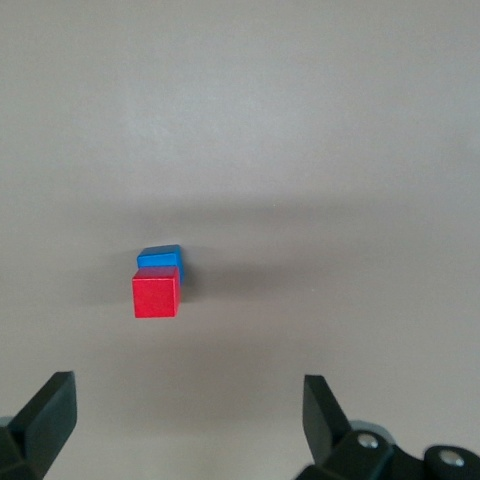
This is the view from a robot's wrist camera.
The red block near (154, 284) within 0.19m of the fingers' ends?
No

Compute the depth of the blue block near (166, 255) in camera coordinates. Round it.
0.49m

Relative to the gripper, how far over to the left or right is the blue block near (166, 255)? Round it.
Left: 0.05m

